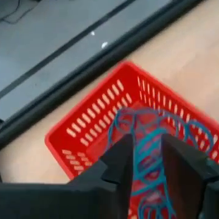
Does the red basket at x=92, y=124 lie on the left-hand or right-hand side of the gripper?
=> I'd say left.
